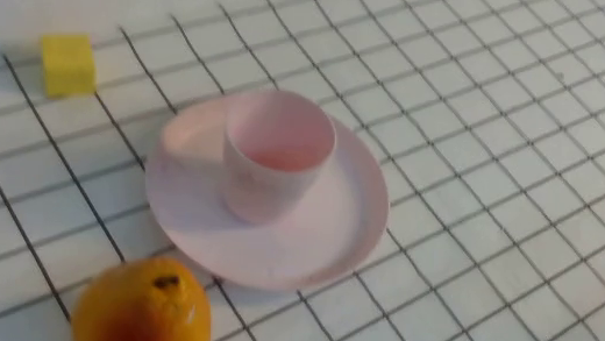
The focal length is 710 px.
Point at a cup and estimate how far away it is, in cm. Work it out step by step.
Pixel: (276, 154)
Endpoints: (277, 218), (281, 91)
Size in pixels = √((281 − 277)² + (218 − 91)²) = 127 px
Physical size ≈ 9.3 cm
Distance = focal length × physical size / size in pixels = 710 × 9.3 / 127 = 52.0 cm
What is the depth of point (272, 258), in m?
0.517
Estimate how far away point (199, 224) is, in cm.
51.6
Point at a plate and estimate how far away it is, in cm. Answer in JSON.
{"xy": [324, 238], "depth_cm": 54.0}
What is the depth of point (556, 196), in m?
0.640
